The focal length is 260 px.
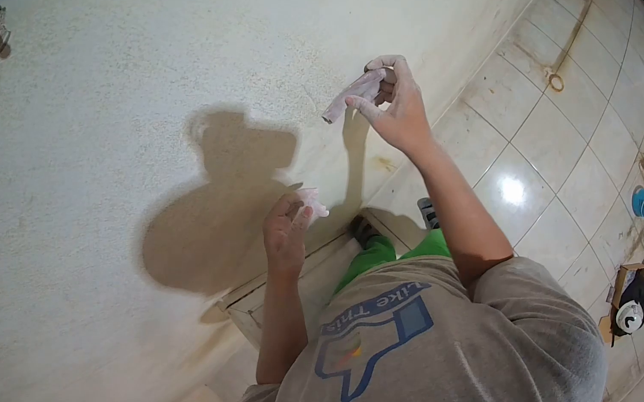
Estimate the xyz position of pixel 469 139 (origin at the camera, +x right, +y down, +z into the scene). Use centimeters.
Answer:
(73.1, -32.2, 114.3)

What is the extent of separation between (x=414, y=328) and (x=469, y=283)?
0.15 metres

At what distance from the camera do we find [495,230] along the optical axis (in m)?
0.33

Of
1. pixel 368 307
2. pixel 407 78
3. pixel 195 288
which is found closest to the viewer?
pixel 407 78

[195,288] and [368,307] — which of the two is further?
[195,288]

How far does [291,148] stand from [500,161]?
1.21 meters

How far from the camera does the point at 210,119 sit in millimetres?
202

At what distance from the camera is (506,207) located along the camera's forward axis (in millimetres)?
1106

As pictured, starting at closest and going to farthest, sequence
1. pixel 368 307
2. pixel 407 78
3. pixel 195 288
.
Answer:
pixel 407 78, pixel 368 307, pixel 195 288

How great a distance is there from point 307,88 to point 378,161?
0.65 metres

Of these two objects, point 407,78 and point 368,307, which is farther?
point 368,307

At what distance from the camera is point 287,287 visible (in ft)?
1.16

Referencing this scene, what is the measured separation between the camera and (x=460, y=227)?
334 millimetres

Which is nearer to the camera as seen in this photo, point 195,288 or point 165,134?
point 165,134

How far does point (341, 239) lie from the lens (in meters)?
1.30

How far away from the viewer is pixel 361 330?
31.6 cm

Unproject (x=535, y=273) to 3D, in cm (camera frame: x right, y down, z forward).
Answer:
(29.3, 9.3, 26.2)

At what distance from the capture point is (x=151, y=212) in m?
0.21

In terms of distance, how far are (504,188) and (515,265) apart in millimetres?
1042

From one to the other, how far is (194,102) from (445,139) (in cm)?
125.7

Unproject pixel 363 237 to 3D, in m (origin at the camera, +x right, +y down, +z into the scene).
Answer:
(0.217, 0.188, 1.353)

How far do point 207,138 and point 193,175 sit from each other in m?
0.04

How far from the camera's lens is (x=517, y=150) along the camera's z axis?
1043 mm
